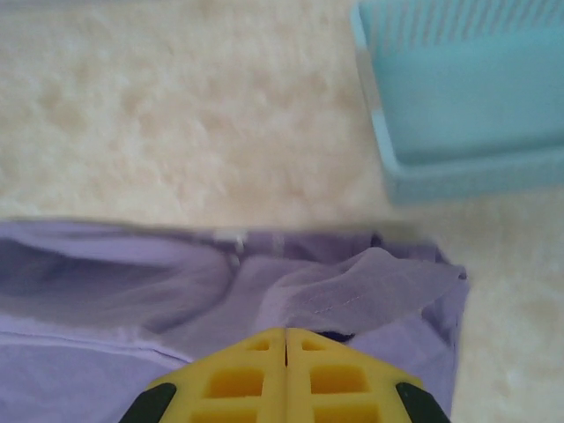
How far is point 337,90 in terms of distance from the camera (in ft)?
1.359

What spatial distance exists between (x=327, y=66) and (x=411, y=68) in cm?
10.1

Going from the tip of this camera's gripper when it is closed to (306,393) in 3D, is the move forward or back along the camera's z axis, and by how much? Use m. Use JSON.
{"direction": "back", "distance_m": 0.032}

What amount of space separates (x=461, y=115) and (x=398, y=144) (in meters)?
0.076

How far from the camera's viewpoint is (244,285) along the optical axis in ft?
1.065

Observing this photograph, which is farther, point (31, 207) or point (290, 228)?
point (31, 207)

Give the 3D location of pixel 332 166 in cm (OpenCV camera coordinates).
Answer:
(5.4, -5.2, 37.4)

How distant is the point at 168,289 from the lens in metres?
0.329

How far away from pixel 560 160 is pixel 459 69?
186 millimetres

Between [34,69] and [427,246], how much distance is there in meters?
0.602

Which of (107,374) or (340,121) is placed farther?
(340,121)

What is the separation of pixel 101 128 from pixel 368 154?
34.1 centimetres

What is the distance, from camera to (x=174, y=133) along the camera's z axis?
16.79 inches

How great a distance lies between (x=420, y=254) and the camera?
0.305 m

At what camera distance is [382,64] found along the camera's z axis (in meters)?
0.411

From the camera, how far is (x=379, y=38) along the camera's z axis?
385mm

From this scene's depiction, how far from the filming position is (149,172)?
409 millimetres

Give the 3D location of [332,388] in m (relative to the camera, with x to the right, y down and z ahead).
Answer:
(0.011, 0.036, 0.072)

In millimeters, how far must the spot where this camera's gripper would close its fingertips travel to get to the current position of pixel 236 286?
240

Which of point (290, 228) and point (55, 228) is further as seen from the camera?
point (55, 228)

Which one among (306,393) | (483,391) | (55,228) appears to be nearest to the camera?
(306,393)

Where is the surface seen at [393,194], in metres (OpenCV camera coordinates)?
(0.104, -0.020, 0.324)

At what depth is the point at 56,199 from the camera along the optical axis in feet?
1.360

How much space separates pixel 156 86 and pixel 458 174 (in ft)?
1.280

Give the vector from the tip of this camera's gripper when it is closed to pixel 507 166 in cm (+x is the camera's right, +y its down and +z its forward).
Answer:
(17.3, -7.3, 17.2)

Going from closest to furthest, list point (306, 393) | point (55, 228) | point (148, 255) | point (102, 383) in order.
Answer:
point (306, 393)
point (102, 383)
point (148, 255)
point (55, 228)

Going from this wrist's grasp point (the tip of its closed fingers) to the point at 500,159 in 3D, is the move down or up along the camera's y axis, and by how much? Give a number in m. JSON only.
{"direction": "up", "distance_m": 0.078}
